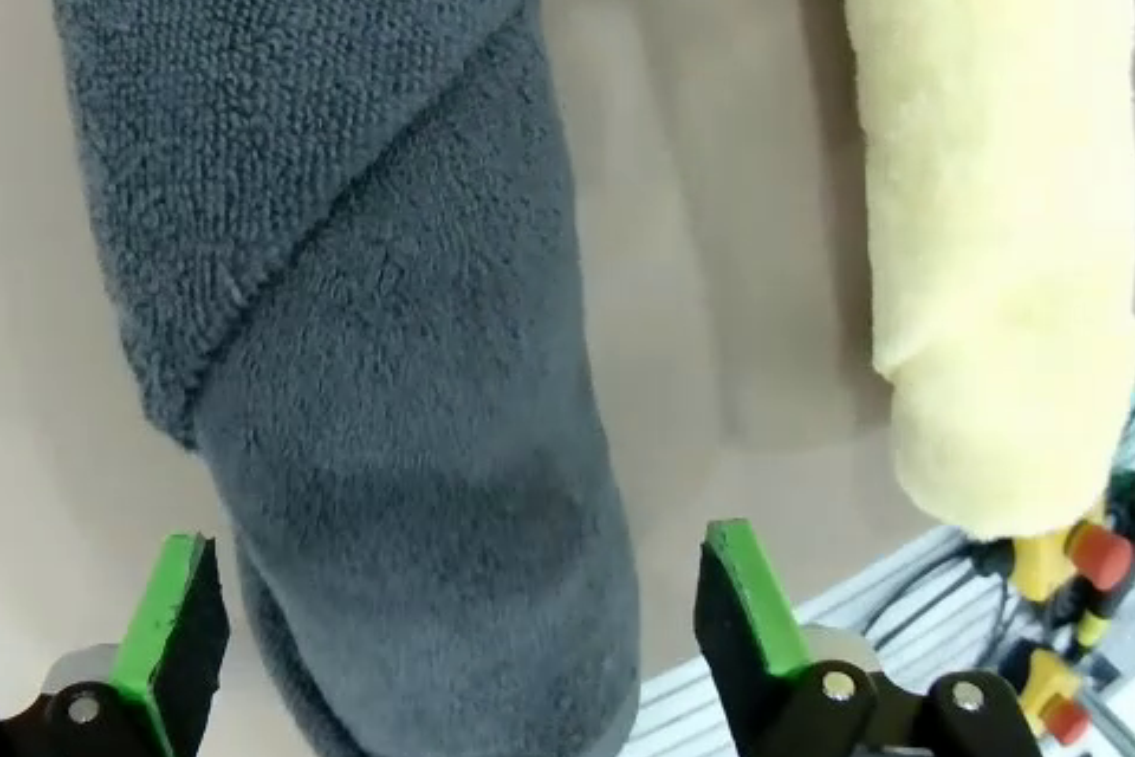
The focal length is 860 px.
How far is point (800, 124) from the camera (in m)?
0.21
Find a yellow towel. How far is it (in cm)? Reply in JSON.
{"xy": [982, 133], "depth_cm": 16.1}
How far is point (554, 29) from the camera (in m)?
0.19
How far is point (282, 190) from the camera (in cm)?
11.6
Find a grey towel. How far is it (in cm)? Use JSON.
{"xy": [358, 396], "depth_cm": 13.2}
